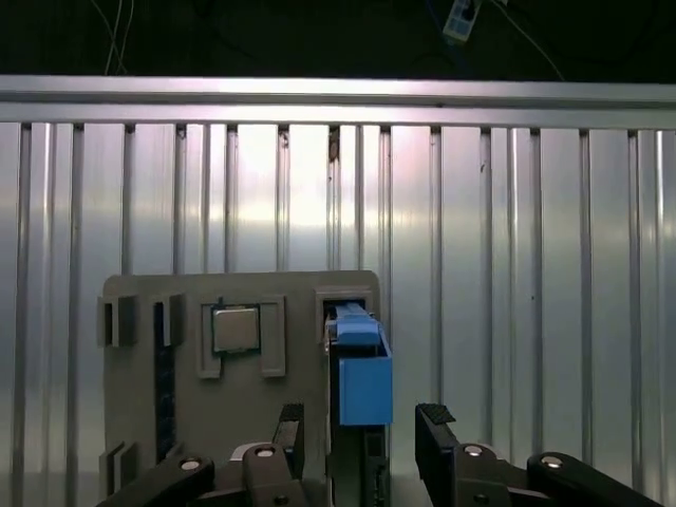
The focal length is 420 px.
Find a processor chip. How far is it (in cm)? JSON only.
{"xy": [233, 329], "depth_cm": 30.5}
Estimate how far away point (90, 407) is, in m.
0.319
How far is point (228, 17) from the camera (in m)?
1.159
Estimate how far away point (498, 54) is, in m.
1.177
